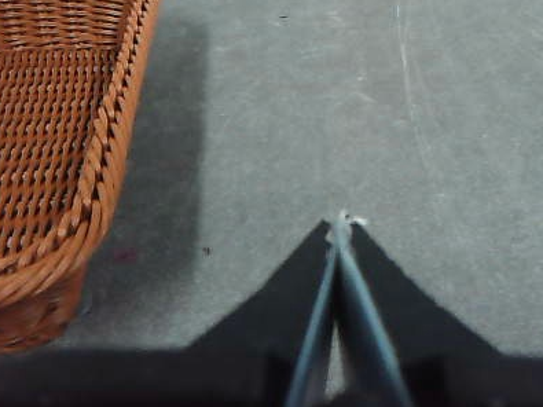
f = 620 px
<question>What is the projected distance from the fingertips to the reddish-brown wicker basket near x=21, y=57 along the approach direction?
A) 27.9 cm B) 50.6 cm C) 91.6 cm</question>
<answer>A) 27.9 cm</answer>
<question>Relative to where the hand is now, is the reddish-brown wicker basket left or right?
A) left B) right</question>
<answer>A) left</answer>
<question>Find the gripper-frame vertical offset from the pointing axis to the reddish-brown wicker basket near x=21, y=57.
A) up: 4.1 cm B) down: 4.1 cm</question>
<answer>B) down: 4.1 cm</answer>
